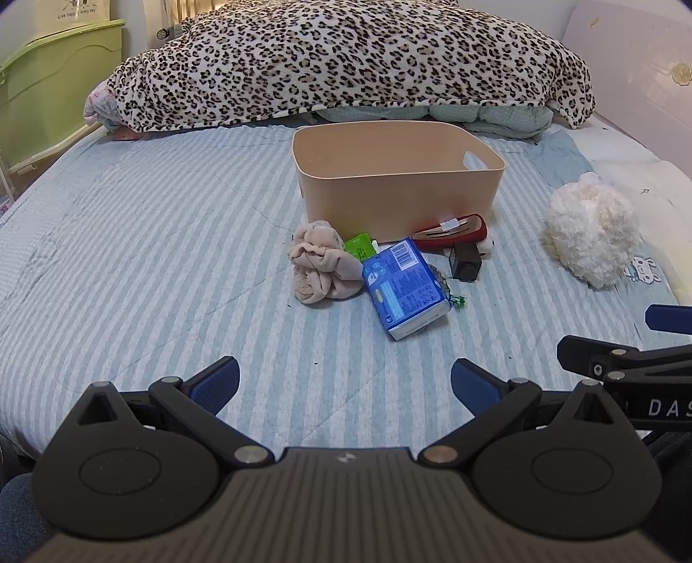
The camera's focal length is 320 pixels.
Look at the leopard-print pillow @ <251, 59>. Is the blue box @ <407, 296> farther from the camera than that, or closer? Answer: Closer.
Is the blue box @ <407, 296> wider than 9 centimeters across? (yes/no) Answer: No.
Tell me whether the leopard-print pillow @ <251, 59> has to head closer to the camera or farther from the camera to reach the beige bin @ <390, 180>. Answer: Closer.
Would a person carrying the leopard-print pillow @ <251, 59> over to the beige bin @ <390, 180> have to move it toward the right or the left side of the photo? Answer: Right.
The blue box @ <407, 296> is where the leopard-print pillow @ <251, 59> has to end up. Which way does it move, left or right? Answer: Right.
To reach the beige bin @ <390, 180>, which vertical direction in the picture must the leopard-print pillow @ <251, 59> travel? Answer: Down.
